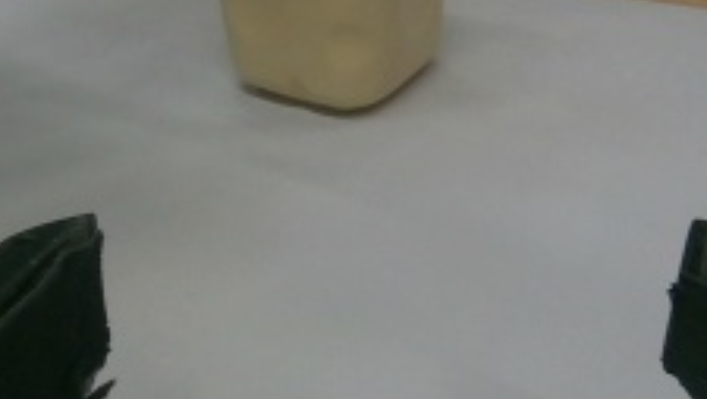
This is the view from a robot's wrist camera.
Is the point at [256, 340] further away from the camera than the point at [20, 378]? Reply YES or NO.
YES
which one closer to camera, the point at [648, 89] or the point at [432, 384]? Use a full sentence.
Looking at the point at [648, 89] and the point at [432, 384], what sits nearer the lens is the point at [432, 384].
farther from camera: the point at [17, 287] than the point at [344, 48]? Reply YES or NO.
NO
the depth at the point at [548, 130]? Report lengths in m. Roughly is fine. Use a full sentence.
The picture puts the point at [548, 130] at a depth of 0.29 m.
Judging from the image, how far is the point at [432, 384] from the point at [344, 48]? Report lengths in m. Roughly is fine. Use a full sentence.
The actual distance between the point at [432, 384] and the point at [344, 48] is close to 0.15 m.
Estimate how far the point at [20, 378] lies from the point at [648, 89] in the physical scene. Report lengths in m. Roughly is fine. Use a full sentence.
Taking depth into account, the point at [648, 89] and the point at [20, 378] are 0.30 m apart.
